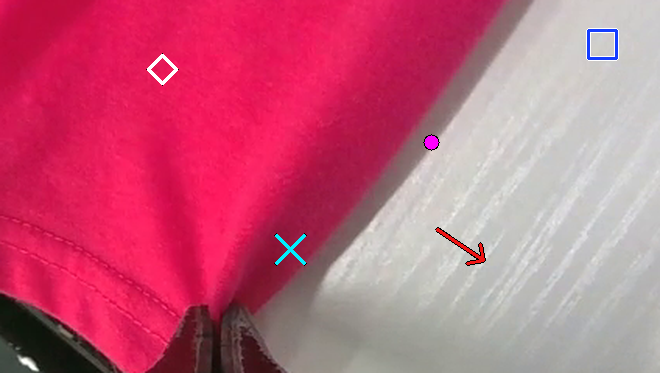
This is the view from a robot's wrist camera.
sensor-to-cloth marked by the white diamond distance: 16 cm.
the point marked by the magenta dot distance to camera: 14 cm.
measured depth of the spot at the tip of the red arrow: 14 cm.
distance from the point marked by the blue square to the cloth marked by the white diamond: 9 cm.
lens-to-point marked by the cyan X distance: 15 cm.
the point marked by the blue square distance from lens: 13 cm.
